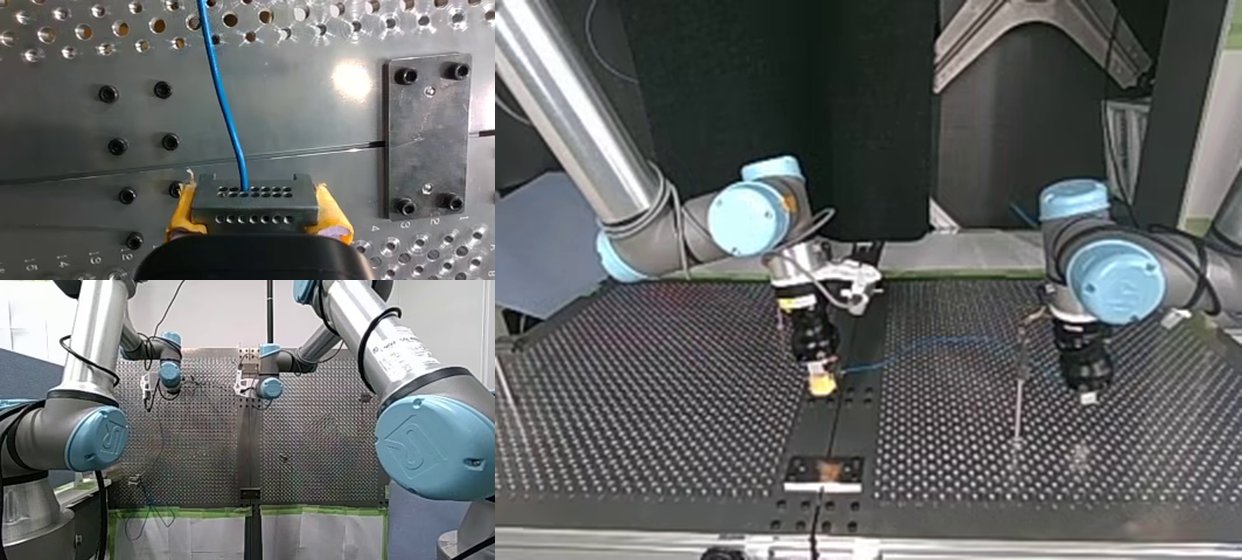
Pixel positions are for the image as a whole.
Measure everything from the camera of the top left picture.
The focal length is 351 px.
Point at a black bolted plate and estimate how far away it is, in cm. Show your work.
Position in the image: (428, 134)
Edge pixels: (427, 55), (427, 216)
Size in the image = 216 − 55 = 161 px
Real size ≈ 9.9 cm
Depth = focal length × real size / size in the image = 351 × 9.9 / 161 = 21.6 cm
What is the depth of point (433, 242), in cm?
23.5
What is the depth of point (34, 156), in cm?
20.6
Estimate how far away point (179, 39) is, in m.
0.197
